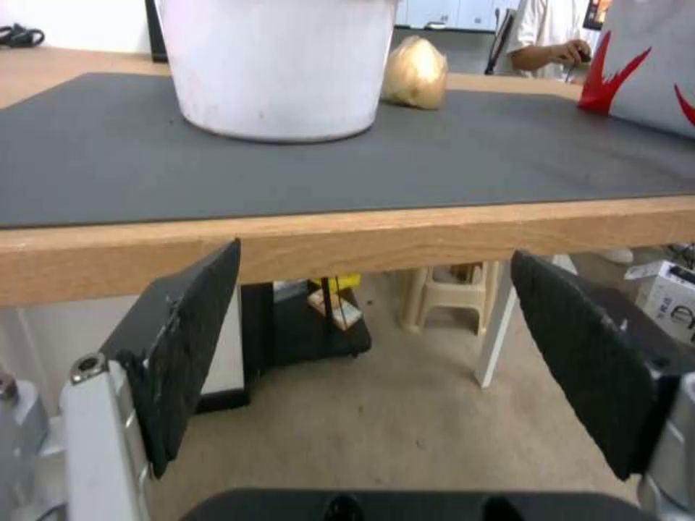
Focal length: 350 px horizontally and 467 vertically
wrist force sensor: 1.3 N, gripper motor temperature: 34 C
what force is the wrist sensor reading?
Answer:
the wrist force sensor reads 1.3 N.
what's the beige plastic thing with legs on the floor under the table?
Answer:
a small stool
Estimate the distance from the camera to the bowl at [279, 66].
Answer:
26.4 centimeters
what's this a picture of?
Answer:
a robot gripper's two dark fingers are open in front of a wooden-edged table with a few things on top.
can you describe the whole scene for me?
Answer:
the camera looks past two black gripper fingers at a table with a wooden edge and a dark grey mat, holding a white container, a shiny tan lump and something white with red marks. under the table there's a concrete-looking floor with a plastic stool, a black stand and a box off to the right. someone in a light shirt is partly visible in the background.
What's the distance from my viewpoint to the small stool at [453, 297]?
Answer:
139.5 centimeters
